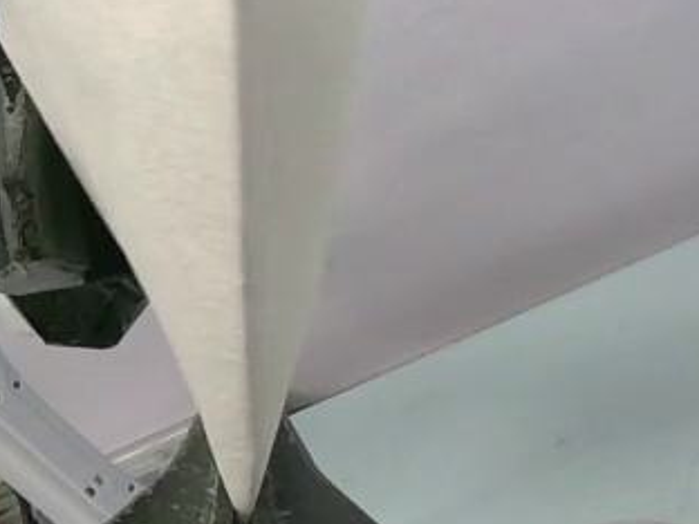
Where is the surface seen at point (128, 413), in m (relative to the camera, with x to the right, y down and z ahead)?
(-0.248, 0.170, 0.957)

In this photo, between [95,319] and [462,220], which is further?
[462,220]

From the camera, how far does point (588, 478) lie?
2.236 ft

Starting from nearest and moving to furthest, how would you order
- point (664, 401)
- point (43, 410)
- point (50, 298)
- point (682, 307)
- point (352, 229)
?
1. point (50, 298)
2. point (43, 410)
3. point (664, 401)
4. point (682, 307)
5. point (352, 229)

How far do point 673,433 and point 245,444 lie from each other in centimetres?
64.4

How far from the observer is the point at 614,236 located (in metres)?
0.90

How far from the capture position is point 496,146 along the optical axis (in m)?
0.83

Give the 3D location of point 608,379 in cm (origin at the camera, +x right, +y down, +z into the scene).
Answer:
(21.3, 9.9, 75.2)

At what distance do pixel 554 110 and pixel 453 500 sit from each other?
0.36m

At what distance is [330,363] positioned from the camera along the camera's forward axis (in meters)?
0.94

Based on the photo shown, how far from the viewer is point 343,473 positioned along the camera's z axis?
79.8 centimetres

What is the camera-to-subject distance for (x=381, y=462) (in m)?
0.79

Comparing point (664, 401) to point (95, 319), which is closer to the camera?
point (95, 319)

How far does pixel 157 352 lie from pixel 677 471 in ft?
1.70

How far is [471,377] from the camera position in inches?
32.54

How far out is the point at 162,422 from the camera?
968 millimetres

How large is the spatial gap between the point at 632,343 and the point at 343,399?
0.911 ft
